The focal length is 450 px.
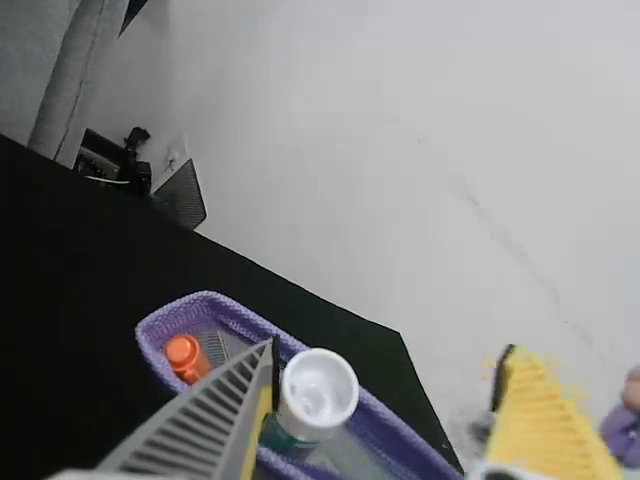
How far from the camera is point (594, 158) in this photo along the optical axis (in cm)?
67.0

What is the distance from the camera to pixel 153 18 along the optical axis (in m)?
1.564

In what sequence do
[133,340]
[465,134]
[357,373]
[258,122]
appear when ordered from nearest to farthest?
[133,340] → [357,373] → [465,134] → [258,122]

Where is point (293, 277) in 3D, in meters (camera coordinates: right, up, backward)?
(-0.034, -0.088, -0.948)

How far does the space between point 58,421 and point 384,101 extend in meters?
0.868

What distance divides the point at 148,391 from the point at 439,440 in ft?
1.367

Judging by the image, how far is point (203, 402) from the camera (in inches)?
3.81

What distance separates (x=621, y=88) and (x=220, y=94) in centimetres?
103.0

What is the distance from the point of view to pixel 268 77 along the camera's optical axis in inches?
49.21

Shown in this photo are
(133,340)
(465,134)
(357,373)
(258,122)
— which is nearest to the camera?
(133,340)

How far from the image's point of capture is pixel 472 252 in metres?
0.735

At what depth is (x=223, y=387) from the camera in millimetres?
105

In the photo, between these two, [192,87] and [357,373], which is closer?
[357,373]

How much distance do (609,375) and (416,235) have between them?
1.141 feet

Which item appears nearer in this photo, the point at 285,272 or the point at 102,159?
the point at 285,272

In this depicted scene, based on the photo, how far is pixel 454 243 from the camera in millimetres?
759

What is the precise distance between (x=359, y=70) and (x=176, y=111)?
71.6cm

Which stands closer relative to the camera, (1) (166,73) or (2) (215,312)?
(2) (215,312)

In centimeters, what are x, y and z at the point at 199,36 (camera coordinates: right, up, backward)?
(-38.2, 68.9, -158.2)

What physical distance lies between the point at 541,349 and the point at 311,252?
46.1cm

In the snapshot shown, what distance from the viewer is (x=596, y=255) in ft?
2.061

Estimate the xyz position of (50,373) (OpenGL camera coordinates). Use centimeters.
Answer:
(-14.2, -7.5, -24.9)

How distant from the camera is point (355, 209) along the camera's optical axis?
2.992 ft
